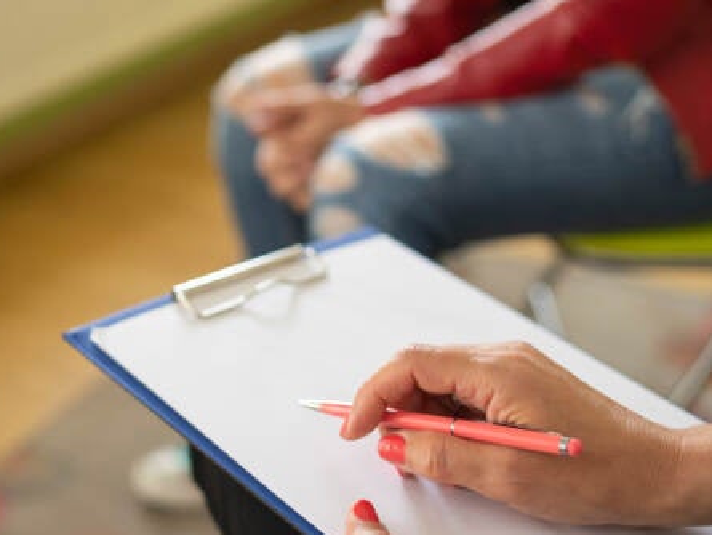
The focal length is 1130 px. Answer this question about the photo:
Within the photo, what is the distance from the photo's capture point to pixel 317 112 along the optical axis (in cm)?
116

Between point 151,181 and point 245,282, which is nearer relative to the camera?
point 245,282

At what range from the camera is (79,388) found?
68.6 inches

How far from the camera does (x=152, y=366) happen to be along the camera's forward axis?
648mm

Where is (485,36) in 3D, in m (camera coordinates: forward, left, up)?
(1.17, -0.13, 0.24)

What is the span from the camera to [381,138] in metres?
1.08

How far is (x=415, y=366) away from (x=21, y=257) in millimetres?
1629

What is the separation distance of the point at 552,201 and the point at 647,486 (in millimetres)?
554

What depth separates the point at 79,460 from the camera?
1.60m

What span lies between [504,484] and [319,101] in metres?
0.67

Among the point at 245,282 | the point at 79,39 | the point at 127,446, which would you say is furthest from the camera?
the point at 79,39

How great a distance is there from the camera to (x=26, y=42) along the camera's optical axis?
7.13 ft

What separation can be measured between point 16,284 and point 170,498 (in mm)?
679

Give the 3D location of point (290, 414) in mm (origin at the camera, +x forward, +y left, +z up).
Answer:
(636, 37, -82)

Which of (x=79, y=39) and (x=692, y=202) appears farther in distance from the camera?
(x=79, y=39)

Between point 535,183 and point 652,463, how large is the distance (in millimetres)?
535

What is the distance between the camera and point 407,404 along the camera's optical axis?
618mm

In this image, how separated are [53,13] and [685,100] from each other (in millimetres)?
1463

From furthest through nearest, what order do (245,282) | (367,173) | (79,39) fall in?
(79,39), (367,173), (245,282)

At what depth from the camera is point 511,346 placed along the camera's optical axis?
0.61 m

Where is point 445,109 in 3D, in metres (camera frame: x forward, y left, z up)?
(1.13, -0.09, 0.16)

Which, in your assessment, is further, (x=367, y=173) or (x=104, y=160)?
(x=104, y=160)

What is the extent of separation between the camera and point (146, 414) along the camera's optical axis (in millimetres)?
1696
